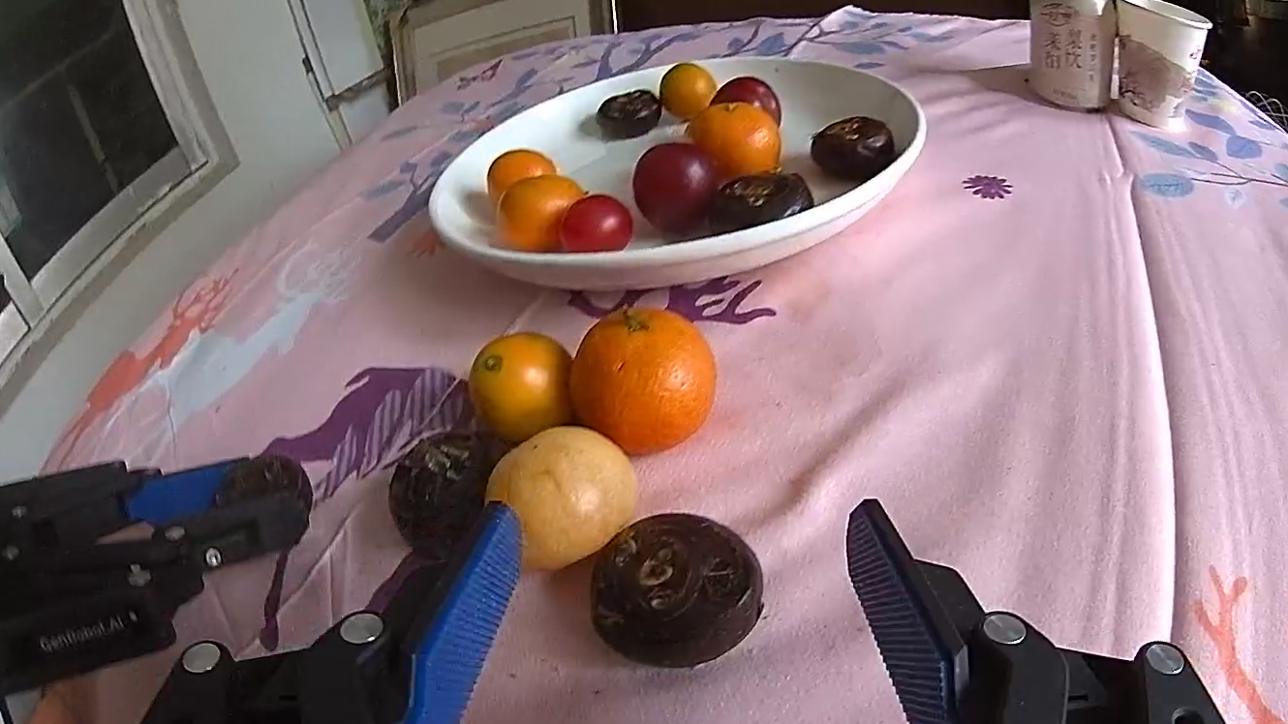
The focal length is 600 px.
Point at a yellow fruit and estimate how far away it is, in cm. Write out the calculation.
Position in the image: (567, 482)
Edges: (533, 437), (596, 550)
Size in pixels = √((596 - 533)² + (550 - 437)²) = 129 px
Actual size ≈ 3.2 cm
Distance = focal length · actual size / size in pixels = 600 · 3.2 / 129 = 14.9 cm
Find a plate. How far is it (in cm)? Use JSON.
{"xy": [819, 93], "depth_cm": 33.6}
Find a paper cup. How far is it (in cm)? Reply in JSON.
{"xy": [1148, 84], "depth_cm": 27.6}
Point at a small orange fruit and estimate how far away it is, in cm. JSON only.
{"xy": [739, 136], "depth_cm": 25.6}
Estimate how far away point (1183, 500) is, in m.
0.127
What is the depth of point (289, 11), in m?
1.006
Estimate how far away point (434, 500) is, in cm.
15.8
